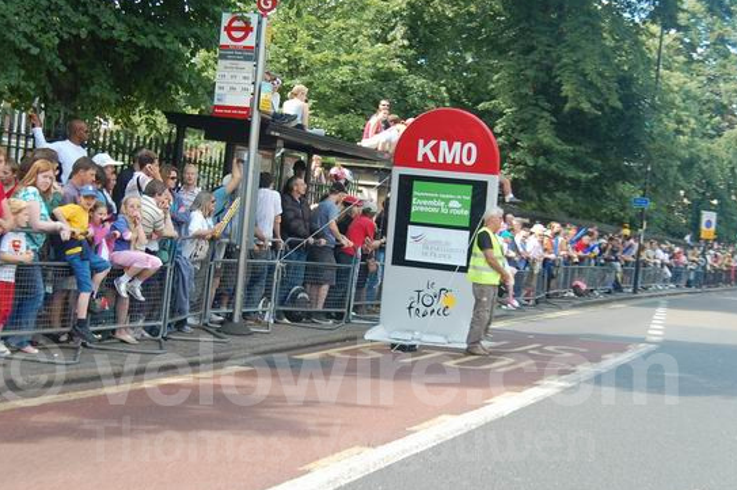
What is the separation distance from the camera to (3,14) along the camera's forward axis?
13.6 metres

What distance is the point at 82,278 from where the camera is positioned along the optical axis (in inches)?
391

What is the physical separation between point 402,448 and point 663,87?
34.3m

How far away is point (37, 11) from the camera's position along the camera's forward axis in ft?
45.4

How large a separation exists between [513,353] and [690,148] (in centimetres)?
3472

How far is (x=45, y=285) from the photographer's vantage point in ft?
31.8

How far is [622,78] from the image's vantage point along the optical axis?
111 feet

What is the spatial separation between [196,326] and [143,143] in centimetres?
364

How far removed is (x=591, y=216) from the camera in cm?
3758

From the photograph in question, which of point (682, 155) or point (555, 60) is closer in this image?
point (555, 60)

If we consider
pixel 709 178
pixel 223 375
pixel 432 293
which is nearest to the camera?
pixel 223 375

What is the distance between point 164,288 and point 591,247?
72.4 feet

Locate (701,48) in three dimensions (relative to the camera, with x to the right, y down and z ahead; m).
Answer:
(16.95, -10.04, 54.75)

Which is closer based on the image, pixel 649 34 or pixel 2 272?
pixel 2 272

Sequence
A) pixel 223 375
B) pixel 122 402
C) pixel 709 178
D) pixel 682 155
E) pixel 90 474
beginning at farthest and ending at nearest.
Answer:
1. pixel 709 178
2. pixel 682 155
3. pixel 223 375
4. pixel 122 402
5. pixel 90 474

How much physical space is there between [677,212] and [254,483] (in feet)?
185

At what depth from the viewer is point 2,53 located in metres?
13.9

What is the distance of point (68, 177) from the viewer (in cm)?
1163

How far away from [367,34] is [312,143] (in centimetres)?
1852

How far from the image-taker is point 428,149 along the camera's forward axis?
13.5 metres

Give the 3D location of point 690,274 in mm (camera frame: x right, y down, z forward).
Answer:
(16103, 1493, 53862)

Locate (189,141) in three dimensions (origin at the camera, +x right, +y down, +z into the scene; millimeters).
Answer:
(-2705, -1557, 16015)

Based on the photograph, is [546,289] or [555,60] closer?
[546,289]
